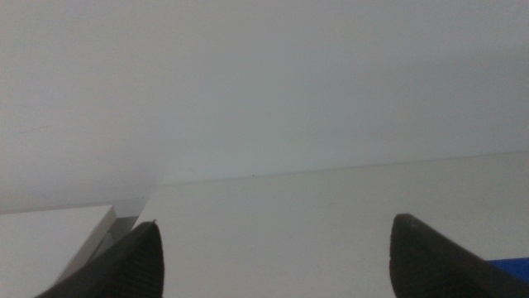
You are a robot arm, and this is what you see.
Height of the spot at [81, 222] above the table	0 mm
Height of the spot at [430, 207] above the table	0 mm
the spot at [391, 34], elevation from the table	218 mm
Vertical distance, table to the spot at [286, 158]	28 mm
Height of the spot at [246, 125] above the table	96 mm
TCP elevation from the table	213 mm
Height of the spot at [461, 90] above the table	119 mm
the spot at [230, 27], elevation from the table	254 mm
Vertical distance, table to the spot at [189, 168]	26 mm
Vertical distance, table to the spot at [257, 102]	133 mm
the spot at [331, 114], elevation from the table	99 mm
